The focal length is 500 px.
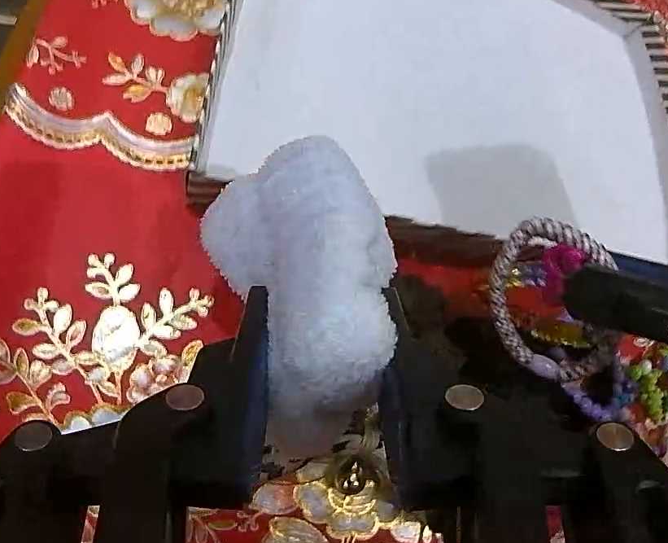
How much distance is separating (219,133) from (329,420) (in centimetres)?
16.4

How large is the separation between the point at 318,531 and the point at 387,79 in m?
0.231

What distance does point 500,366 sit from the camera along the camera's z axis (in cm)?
21.1

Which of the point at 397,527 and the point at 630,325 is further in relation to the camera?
the point at 397,527

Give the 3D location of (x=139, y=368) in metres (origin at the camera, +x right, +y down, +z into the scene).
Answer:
(-0.080, 0.042, 0.196)

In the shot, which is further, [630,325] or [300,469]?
[300,469]

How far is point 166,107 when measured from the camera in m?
0.222

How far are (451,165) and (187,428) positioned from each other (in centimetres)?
21.8

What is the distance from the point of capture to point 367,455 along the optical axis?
0.201 meters

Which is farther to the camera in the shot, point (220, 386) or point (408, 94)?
point (408, 94)

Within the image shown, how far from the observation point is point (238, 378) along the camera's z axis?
8.9 centimetres

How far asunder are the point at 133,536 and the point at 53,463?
21mm

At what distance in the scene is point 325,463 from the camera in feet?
0.683

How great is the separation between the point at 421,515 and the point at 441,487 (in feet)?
0.554

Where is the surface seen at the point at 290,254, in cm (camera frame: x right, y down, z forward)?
(-1.0, -0.4, 10.9)

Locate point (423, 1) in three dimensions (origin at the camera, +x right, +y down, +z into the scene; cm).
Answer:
(5.9, -17.0, 28.3)

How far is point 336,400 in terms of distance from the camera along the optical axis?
98 millimetres

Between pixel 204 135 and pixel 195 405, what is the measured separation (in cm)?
16.0

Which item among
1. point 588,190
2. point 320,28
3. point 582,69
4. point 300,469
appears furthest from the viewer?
point 582,69

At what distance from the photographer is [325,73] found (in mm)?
249

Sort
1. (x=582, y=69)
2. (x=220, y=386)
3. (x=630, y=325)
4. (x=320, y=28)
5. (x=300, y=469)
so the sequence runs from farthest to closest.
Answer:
(x=582, y=69) > (x=320, y=28) > (x=300, y=469) > (x=630, y=325) > (x=220, y=386)

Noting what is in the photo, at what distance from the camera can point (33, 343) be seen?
7.16 inches

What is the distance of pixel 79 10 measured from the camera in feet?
0.674
